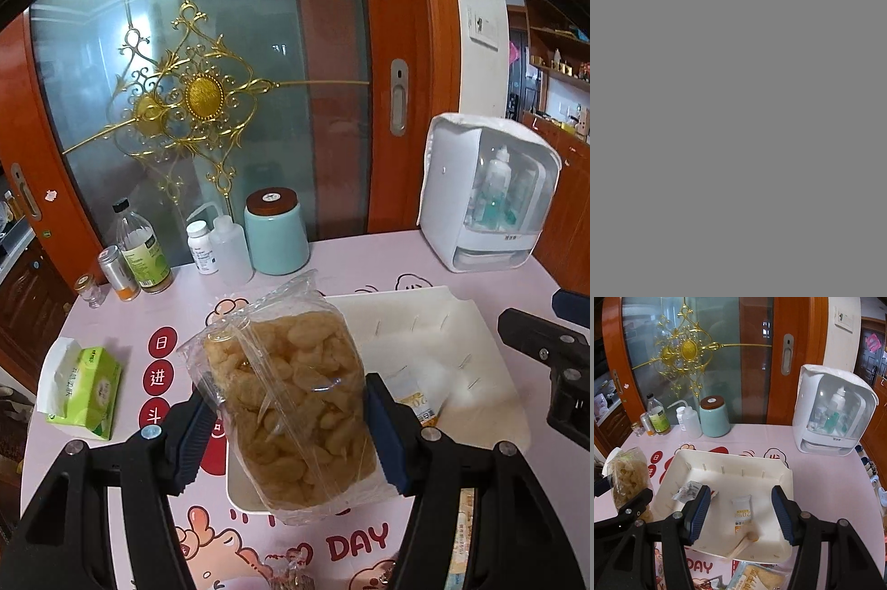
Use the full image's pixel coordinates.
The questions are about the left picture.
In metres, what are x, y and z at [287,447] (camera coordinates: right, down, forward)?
(-0.002, 0.055, 0.091)

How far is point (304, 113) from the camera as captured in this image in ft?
1.422

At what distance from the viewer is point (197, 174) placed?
18.84 inches

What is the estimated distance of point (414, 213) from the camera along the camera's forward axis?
22.99 inches

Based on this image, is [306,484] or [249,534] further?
[249,534]

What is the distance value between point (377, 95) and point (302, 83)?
0.139 meters

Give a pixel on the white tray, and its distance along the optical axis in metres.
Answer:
(484, 362), 0.291 metres

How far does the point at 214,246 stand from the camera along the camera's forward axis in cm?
45.0

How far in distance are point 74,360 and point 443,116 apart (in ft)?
2.258

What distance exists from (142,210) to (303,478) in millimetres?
580

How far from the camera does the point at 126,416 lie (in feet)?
1.084

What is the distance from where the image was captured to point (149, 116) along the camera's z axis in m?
0.372

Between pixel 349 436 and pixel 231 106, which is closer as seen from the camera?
pixel 349 436

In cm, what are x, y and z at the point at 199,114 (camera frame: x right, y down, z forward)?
(-16.3, -31.5, 39.0)

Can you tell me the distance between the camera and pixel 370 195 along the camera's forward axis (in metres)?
0.556

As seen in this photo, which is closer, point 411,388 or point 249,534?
point 249,534

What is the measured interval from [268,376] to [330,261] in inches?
17.78

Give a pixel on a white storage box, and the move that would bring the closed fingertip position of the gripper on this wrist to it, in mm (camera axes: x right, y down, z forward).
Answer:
(490, 195), offset (347, -220, 253)

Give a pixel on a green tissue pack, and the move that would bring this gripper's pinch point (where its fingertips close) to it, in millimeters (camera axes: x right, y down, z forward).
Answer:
(85, 390), offset (-286, 88, 160)

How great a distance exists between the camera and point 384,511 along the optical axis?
0.759 ft

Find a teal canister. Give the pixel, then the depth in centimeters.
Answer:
(276,235), 45.4 centimeters
